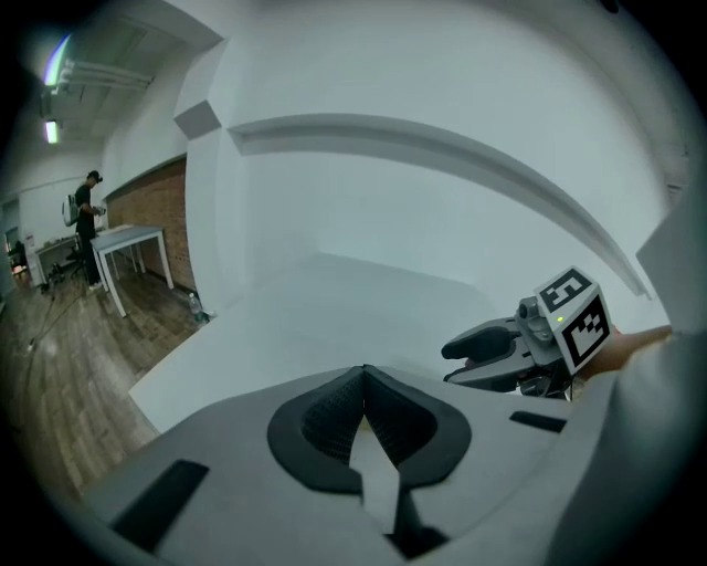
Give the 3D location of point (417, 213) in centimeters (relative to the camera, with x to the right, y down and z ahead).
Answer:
(31.2, -36.5, 85.7)

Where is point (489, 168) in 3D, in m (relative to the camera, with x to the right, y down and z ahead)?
(0.707, -0.610, 0.672)

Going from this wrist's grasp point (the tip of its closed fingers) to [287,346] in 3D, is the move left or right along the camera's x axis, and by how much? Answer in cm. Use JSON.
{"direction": "left", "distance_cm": 16.7}

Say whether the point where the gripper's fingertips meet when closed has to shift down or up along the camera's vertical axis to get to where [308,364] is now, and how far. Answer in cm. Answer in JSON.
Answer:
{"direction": "down", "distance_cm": 11.4}

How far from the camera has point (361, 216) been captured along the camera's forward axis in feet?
3.007

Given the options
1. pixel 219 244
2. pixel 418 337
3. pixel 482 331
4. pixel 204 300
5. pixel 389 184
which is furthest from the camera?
pixel 204 300

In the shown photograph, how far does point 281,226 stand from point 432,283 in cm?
100.3

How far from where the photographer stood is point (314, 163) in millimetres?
830

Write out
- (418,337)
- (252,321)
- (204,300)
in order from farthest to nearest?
(204,300)
(418,337)
(252,321)

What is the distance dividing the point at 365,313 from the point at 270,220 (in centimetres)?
95.5

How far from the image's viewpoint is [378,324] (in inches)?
18.63

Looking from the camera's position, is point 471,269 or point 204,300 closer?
point 471,269

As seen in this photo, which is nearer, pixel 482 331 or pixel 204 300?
pixel 482 331

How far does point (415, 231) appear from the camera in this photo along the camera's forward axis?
897 millimetres

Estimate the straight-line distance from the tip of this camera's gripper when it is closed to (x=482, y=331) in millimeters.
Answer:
187

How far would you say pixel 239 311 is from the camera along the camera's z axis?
405 millimetres

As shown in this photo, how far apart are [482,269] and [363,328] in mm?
904

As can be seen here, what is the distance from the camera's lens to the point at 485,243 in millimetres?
844

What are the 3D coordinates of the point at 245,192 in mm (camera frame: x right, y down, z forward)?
(-805, -617, 965)

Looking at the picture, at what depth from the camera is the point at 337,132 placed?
74.1cm

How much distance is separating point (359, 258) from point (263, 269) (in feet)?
2.508

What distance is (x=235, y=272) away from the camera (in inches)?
46.35

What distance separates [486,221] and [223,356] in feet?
4.039

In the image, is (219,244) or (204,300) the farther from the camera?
(204,300)

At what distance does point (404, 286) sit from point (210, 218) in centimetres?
132.0

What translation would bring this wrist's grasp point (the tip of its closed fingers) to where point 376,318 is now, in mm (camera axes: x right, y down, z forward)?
(40, 63, 385)

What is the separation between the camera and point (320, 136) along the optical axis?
2.500ft
